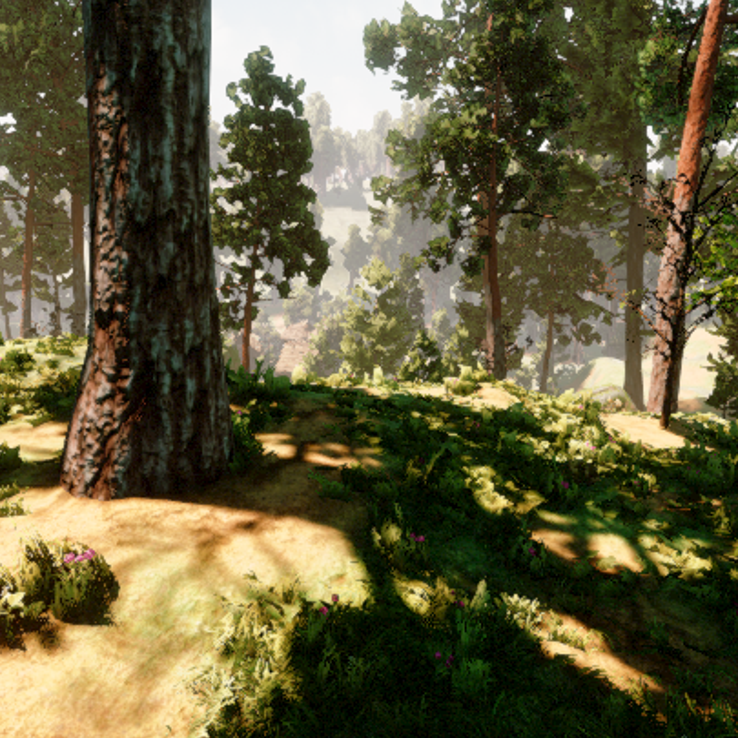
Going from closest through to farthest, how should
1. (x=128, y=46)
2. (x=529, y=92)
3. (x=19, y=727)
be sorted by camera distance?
(x=19, y=727)
(x=128, y=46)
(x=529, y=92)

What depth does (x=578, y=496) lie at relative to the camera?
6.83 m

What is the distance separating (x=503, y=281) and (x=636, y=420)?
1902 inches

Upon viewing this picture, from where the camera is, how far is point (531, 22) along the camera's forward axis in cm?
2865

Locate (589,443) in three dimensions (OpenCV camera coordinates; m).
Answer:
(3.05, 1.00, 8.30)

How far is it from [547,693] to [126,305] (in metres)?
4.08

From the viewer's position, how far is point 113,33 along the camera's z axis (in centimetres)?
435

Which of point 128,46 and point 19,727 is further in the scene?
point 128,46

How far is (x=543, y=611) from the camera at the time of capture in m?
4.74

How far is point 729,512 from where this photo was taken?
6.59 meters

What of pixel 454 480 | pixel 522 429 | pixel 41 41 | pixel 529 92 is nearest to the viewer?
pixel 454 480

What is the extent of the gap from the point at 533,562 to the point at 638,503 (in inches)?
90.9

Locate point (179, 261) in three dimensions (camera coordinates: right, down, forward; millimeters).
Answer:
(-1603, -923, 4816)

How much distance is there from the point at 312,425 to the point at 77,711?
4038 mm

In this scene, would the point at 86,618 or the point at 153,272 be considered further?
the point at 153,272

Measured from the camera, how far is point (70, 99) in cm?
3933

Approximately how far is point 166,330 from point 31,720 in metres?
2.77

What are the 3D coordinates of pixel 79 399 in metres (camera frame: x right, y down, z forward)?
(-2.51, 0.25, 5.01)

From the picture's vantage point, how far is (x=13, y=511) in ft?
15.3

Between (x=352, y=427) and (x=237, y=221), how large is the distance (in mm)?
31984

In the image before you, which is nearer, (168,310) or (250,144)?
(168,310)

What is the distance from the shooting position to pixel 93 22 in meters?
4.42

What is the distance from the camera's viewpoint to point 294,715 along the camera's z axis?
332cm
